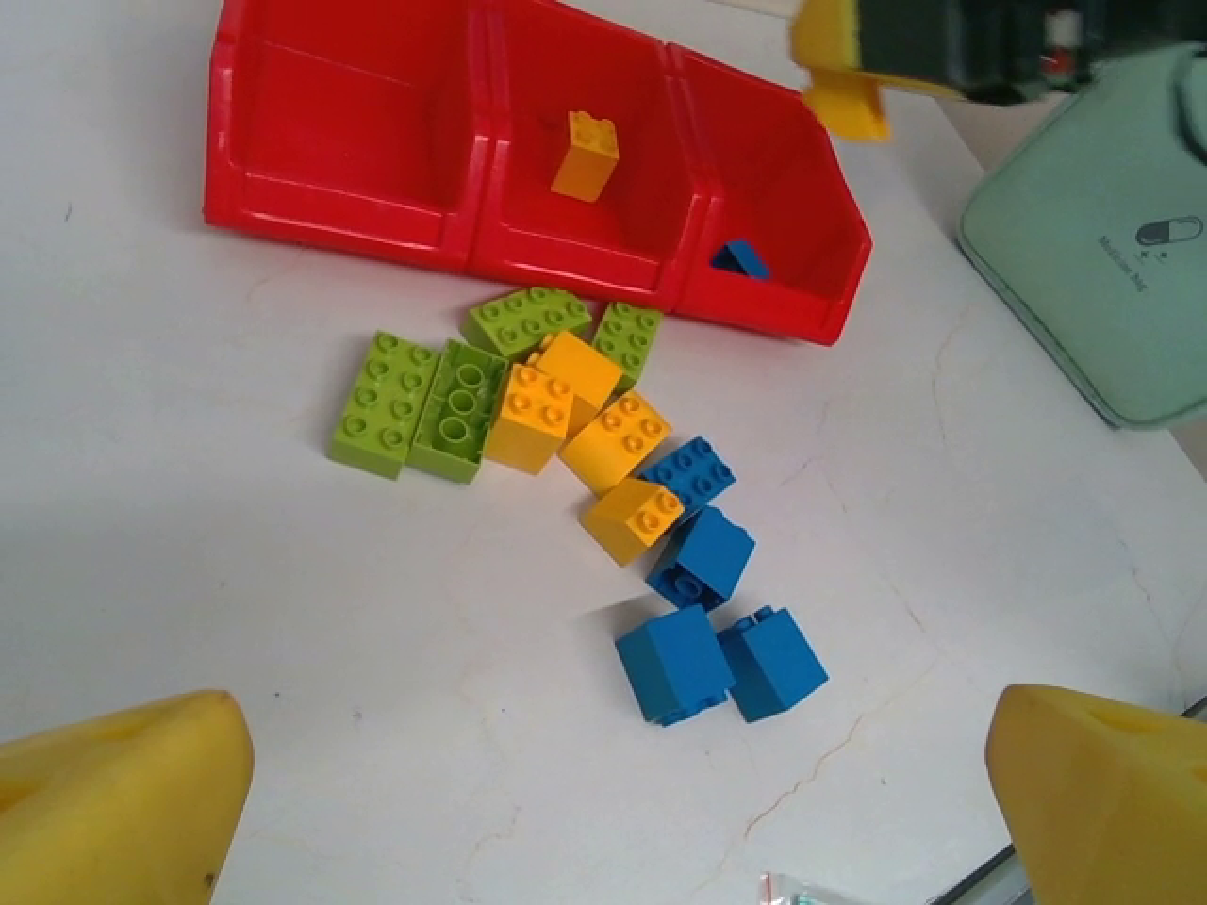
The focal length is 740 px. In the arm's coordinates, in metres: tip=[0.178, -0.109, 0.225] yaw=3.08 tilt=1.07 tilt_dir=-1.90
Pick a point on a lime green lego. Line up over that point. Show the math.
Lime green lego: pixel (370, 442)
Going straight down, the gripper lands at: (358, 849)
Gap right in the image ≈ -0.023 m
Gap up in the image ≈ 0.151 m
Image right, in the arm's axes = (cos(yaw), sin(yaw)) = (cos(3.08), sin(3.08)) = (-0.998, 0.062)
Image up, in the arm's axes = (-sin(yaw), cos(yaw)) = (-0.062, -0.998)
Move = gap right × image right + gap up × image up = -0.023 × (-0.998, 0.062) + 0.151 × (-0.062, -0.998) = (0.014, -0.152) m
New position = tip + move = (0.178, -0.109) + (0.014, -0.152) = (0.192, -0.261) m
Distance to move = √(0.014² + (-0.152)²) = 0.153 m
Lined up to begin with (within 0.02 m)? 0.153 ≥ 0.02, so no
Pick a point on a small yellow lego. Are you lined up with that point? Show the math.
Small yellow lego: pixel (593, 155)
Going straight down, the gripper lands at: (358, 849)
Gap right in the image ≈ 0.069 m
Gap up in the image ≈ 0.370 m
Image right, in the arm's axes = (cos(yaw), sin(yaw)) = (cos(3.08), sin(3.08)) = (-0.998, 0.062)
Image up, in the arm's axes = (-sin(yaw), cos(yaw)) = (-0.062, -0.998)
Move = gap right × image right + gap up × image up = 0.069 × (-0.998, 0.062) + 0.370 × (-0.062, -0.998) = (-0.092, -0.365) m
New position = tip + move = (0.178, -0.109) + (-0.092, -0.365) = (0.086, -0.474) m
Distance to move = √((-0.092)² + (-0.365)²) = 0.376 m
Lined up (within 0.02 m)? 0.376 ≥ 0.02, so no
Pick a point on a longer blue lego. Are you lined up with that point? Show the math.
Longer blue lego: pixel (702, 564)
Going straight down, the gripper lands at: (358, 849)
Gap right in the image ≈ 0.131 m
Gap up in the image ≈ 0.118 m
Image right, in the arm's axes = (cos(yaw), sin(yaw)) = (cos(3.08), sin(3.08)) = (-0.998, 0.062)
Image up, in the arm's axes = (-sin(yaw), cos(yaw)) = (-0.062, -0.998)
Move = gap right × image right + gap up × image up = 0.131 × (-0.998, 0.062) + 0.118 × (-0.062, -0.998) = (-0.138, -0.110) m
New position = tip + move = (0.178, -0.109) + (-0.138, -0.110) = (0.040, -0.219) m
Distance to move = √((-0.138)² + (-0.110)²) = 0.176 m
Lined up (within 0.02 m)? 0.176 ≥ 0.02, so no
